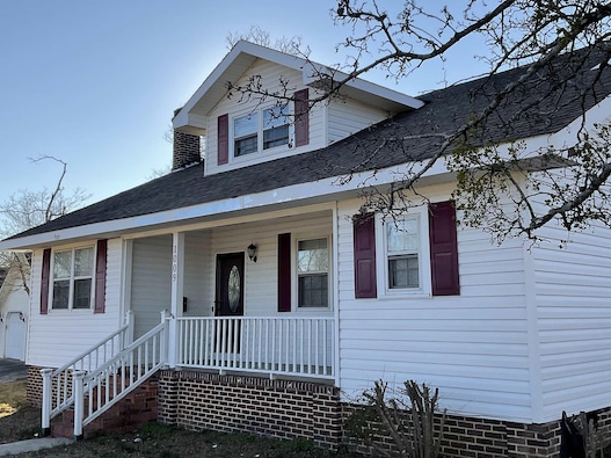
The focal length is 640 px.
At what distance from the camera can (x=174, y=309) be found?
1124 cm

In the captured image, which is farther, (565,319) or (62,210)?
(62,210)

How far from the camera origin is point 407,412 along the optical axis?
7.44 metres

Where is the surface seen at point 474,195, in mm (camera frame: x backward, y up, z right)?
(-4938, 262, 1314)

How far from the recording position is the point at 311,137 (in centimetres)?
1086

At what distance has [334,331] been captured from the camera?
875 centimetres

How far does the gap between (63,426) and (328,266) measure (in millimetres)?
4884

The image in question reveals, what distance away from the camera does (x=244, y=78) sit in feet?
40.9

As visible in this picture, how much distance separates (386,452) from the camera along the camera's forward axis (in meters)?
7.10

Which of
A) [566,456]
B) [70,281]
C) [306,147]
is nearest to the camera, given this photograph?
[566,456]

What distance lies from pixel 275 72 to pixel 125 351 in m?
5.61

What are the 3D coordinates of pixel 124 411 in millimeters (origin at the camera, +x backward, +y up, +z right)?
(-10459, -2943, -2927)

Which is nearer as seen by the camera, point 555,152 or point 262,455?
point 555,152

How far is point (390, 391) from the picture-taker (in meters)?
8.05

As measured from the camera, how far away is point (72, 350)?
13042 mm

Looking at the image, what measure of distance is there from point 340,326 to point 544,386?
111 inches

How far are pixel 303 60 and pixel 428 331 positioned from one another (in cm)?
529

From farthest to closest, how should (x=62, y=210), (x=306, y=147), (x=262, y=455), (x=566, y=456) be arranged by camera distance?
(x=62, y=210) → (x=306, y=147) → (x=262, y=455) → (x=566, y=456)

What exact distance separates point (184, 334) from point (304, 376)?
2937 millimetres

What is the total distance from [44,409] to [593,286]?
838 cm

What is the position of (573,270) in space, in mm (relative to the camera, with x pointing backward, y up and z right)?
(-7748, -506, 3256)

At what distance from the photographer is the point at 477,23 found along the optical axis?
4917mm

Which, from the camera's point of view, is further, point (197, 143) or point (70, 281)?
point (197, 143)
